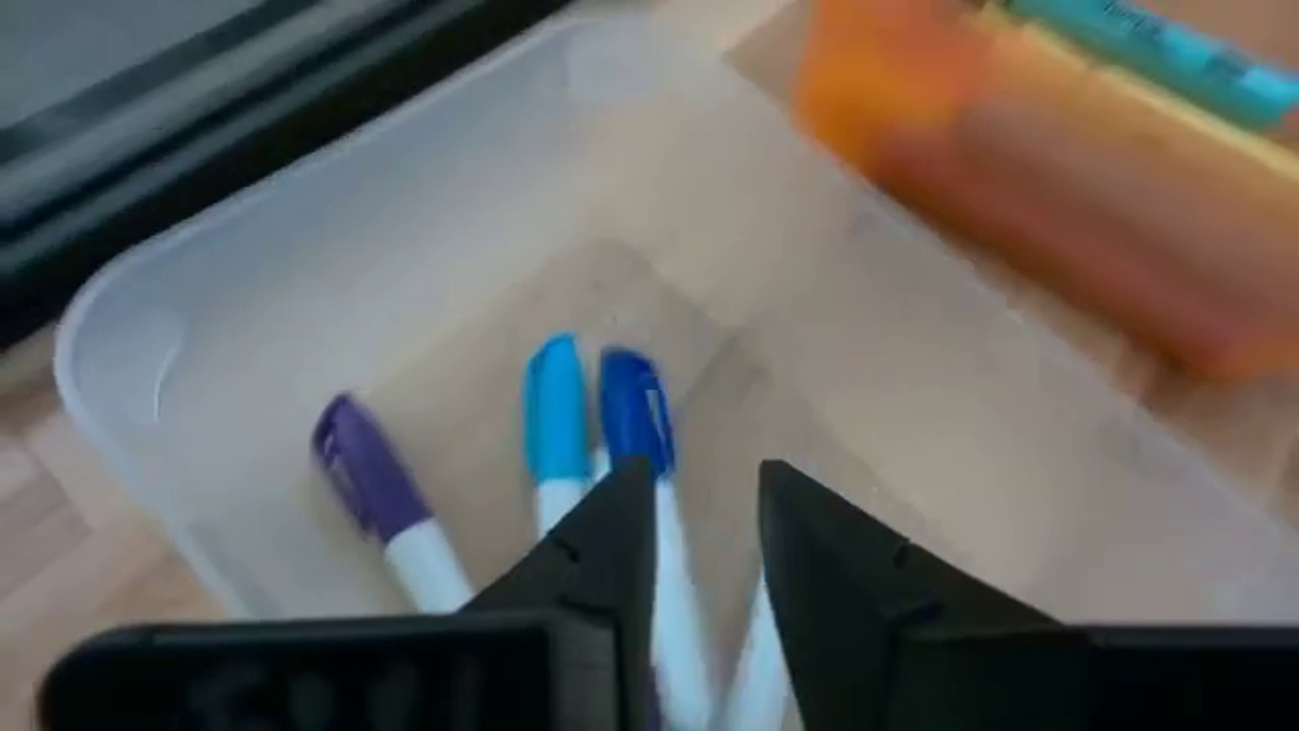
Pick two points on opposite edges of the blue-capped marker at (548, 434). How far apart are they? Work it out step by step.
True size ≈ 1.6 cm
Edges: (523, 436), (586, 432)
Size in the image = √((586 - 523)² + (436 - 432)²) = 63 px
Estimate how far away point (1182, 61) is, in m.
0.213
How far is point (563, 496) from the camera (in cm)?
14.7
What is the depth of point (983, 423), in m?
0.184
